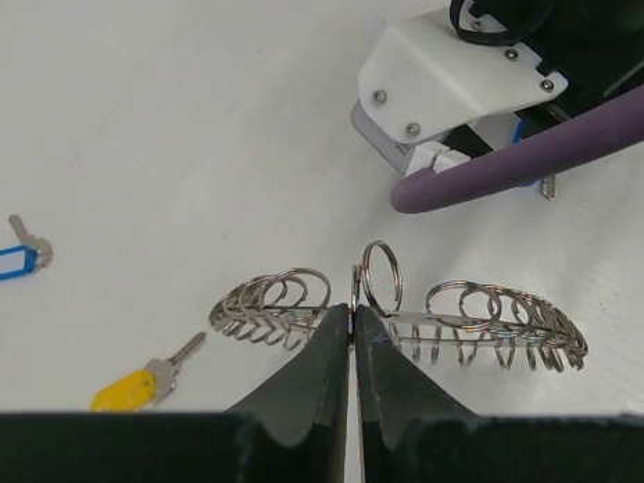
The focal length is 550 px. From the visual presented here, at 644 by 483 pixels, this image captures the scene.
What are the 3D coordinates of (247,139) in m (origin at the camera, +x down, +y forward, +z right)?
(-0.071, 0.384, -0.051)

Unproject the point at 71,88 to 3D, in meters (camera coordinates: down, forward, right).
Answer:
(-0.119, 0.438, -0.195)

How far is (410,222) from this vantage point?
0.338m

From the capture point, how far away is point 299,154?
37.1cm

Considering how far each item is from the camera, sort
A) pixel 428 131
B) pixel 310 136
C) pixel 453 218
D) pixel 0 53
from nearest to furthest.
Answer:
pixel 428 131
pixel 453 218
pixel 310 136
pixel 0 53

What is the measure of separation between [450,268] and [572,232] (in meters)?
0.074

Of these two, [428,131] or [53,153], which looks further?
[53,153]

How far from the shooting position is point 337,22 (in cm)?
39.0

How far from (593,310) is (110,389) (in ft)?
0.980

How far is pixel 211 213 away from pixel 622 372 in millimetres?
271

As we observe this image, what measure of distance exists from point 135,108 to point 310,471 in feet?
1.352

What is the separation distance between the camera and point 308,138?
1.221ft

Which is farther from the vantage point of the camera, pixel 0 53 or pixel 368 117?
pixel 0 53

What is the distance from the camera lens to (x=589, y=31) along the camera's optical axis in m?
0.216

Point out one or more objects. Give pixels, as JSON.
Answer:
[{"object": "keyring", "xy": [501, 318]}]

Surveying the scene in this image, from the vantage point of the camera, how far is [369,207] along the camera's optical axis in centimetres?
34.8

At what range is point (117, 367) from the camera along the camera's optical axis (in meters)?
0.365

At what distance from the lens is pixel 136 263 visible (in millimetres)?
382
